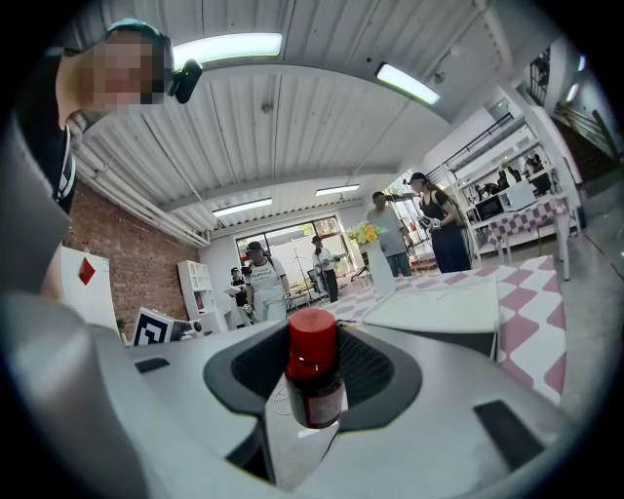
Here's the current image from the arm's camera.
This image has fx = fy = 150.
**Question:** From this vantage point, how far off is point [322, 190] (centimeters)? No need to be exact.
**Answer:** About 314 cm.

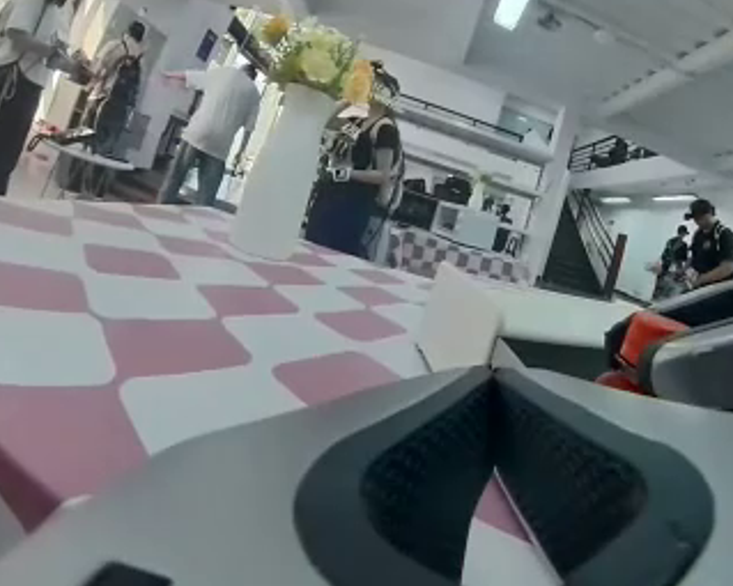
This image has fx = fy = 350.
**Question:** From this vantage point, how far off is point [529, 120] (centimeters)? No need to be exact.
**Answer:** About 376 cm.

